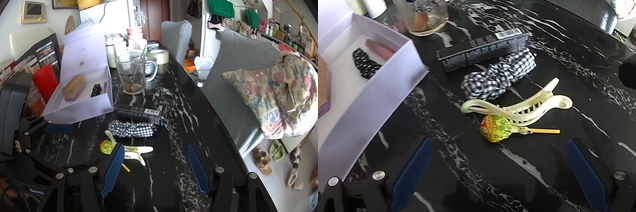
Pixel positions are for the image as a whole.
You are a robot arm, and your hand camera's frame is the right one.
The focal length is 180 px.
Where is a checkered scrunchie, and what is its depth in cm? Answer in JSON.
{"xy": [498, 77], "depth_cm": 18.8}
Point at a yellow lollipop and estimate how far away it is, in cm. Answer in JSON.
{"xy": [498, 131], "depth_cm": 15.6}
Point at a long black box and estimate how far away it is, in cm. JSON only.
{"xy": [484, 49], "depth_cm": 21.4}
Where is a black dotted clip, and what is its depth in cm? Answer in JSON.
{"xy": [365, 65], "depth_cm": 20.1}
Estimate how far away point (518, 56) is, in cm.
20.3
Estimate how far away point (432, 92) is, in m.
0.206
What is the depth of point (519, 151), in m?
0.166
